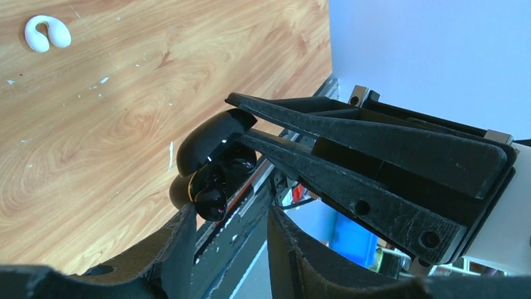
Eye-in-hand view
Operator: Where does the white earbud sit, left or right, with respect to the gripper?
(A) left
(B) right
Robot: A
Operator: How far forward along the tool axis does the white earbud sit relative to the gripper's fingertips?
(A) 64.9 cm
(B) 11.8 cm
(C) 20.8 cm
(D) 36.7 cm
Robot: B
